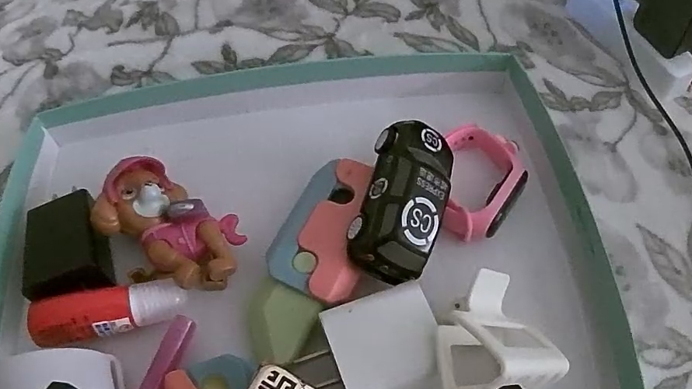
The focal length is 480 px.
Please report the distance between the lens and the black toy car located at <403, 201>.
The black toy car located at <403, 201> sits 18.2 centimeters from the camera.

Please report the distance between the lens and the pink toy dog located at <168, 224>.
The pink toy dog located at <168, 224> sits 21.3 centimeters from the camera.

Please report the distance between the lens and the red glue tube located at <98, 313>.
The red glue tube located at <98, 313> sits 19.7 centimeters from the camera.

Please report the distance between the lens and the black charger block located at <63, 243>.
The black charger block located at <63, 243> sits 21.1 centimeters from the camera.

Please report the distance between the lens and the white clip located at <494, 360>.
The white clip located at <494, 360> sits 15.2 centimeters from the camera.

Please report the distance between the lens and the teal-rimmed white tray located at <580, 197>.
The teal-rimmed white tray located at <580, 197> sits 19.4 centimeters from the camera.

